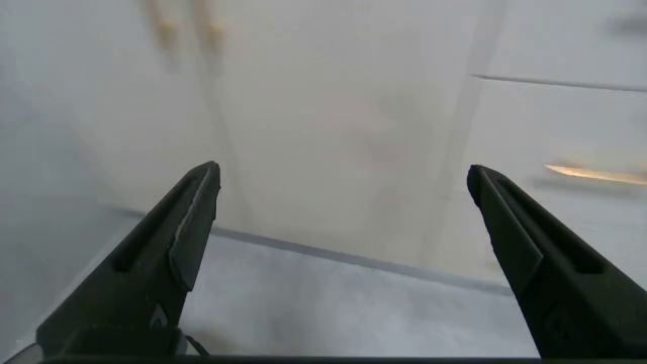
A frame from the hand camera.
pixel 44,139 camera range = 691 millimeters
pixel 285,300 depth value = 805 millimeters
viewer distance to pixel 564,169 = 479 millimeters
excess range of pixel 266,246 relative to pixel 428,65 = 477 millimeters
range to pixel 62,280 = 843 millimeters
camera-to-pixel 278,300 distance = 806 millimeters
